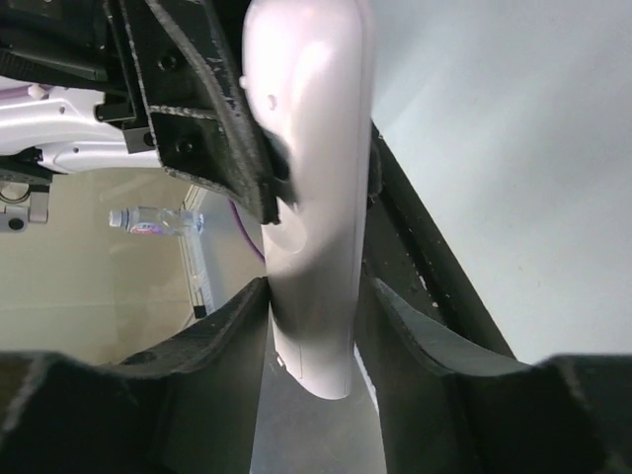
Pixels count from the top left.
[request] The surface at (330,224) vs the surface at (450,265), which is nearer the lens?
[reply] the surface at (330,224)
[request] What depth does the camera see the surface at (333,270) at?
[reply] about 11.4 cm
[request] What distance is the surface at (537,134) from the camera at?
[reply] about 29.9 cm
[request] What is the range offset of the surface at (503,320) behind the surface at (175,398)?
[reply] about 25.8 cm
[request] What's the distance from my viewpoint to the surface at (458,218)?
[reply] about 35.2 cm
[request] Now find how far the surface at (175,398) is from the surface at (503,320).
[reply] about 31.3 cm
